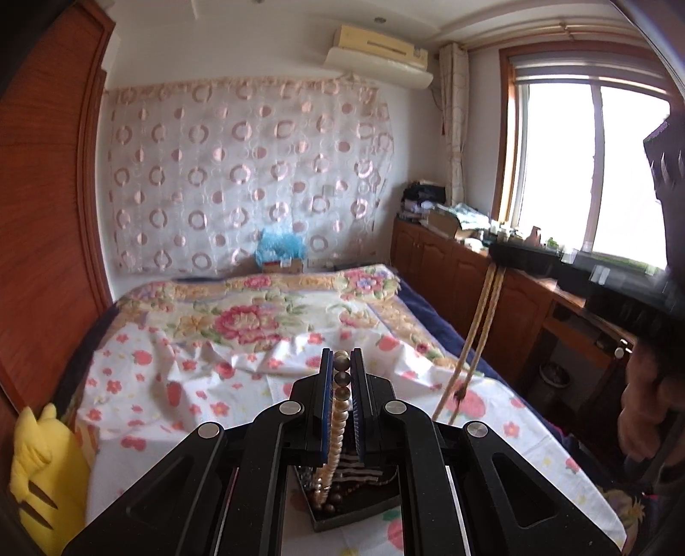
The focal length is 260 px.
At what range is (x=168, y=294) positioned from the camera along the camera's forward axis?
1.071 meters

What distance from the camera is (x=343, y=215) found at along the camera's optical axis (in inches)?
80.90

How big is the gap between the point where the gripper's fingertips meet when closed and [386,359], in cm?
69.9

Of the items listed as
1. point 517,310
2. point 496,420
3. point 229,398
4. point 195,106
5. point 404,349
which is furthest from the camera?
point 195,106

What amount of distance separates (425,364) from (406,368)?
0.065 m

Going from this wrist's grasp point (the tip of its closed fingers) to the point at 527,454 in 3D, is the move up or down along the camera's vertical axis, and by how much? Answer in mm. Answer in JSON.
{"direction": "down", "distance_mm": 213}

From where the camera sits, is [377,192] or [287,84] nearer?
[287,84]

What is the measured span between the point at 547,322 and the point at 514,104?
5.362 feet

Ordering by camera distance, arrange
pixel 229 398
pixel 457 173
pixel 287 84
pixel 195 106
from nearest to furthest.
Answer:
pixel 229 398
pixel 195 106
pixel 287 84
pixel 457 173

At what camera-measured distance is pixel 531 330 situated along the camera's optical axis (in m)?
1.105

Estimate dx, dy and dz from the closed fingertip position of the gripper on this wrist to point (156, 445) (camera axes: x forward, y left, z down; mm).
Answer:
(131, 269, 189)

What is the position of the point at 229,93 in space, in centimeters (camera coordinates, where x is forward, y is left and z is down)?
(135.2, 80.5, -141.1)

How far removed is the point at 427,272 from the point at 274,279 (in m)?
1.156

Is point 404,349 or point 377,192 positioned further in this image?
point 377,192

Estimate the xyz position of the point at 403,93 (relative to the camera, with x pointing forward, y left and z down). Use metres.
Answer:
(1.750, -0.525, -1.696)

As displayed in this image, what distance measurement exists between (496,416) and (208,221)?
78.31 inches

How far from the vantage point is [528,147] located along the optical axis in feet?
4.549

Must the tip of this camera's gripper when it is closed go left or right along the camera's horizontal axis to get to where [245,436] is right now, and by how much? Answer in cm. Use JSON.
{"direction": "left", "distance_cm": 2.9}

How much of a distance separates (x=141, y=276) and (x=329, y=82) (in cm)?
211.4

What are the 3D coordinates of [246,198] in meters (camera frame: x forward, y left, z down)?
(1.771, 0.708, -0.684)

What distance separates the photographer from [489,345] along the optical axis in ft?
4.551

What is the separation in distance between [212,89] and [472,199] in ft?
7.128

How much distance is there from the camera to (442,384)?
58.7 centimetres

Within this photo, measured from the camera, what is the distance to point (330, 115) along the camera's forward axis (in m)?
1.672

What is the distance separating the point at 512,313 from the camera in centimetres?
122.4

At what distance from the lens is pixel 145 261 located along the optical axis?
1.634 m

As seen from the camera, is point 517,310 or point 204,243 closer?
point 517,310
